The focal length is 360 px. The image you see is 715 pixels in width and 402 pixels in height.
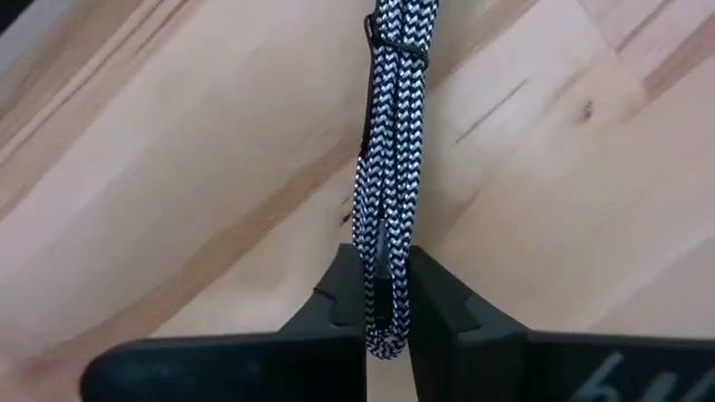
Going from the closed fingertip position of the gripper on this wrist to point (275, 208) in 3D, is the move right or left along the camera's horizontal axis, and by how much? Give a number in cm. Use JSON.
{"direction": "left", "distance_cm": 3.4}

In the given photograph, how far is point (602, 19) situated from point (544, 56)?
0.017m

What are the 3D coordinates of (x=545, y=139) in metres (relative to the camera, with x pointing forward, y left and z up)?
(0.097, -0.050, 0.017)

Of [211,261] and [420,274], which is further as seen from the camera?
[211,261]

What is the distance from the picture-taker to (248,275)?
106mm

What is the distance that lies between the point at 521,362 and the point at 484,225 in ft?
0.202

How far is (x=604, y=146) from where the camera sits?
3.79 inches

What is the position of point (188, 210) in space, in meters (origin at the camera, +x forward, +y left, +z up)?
(0.104, 0.049, -0.002)

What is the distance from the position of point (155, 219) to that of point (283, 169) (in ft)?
0.134

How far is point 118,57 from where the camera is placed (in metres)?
0.097

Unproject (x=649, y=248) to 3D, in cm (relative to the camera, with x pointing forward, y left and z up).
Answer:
(10.0, -8.1, -1.3)

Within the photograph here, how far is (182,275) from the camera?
107 millimetres

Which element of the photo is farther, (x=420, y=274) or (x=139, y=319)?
(x=139, y=319)

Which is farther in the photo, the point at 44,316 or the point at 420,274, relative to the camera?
the point at 44,316

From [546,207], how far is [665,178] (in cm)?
3.2

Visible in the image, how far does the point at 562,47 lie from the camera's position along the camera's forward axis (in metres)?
0.093

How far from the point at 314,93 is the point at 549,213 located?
2.85 inches

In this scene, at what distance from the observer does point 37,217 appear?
0.106 meters

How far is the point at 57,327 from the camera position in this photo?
4.40 inches

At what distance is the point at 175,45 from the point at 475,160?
0.284ft

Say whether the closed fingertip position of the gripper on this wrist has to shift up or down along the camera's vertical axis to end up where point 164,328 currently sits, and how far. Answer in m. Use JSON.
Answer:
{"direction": "down", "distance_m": 0.020}

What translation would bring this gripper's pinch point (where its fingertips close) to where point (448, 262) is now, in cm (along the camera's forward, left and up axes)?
(-0.6, -1.5, 0.2)

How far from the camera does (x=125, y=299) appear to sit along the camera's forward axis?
0.109 metres

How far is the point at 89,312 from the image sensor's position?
11.0 cm

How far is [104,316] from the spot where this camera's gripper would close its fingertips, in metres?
0.090
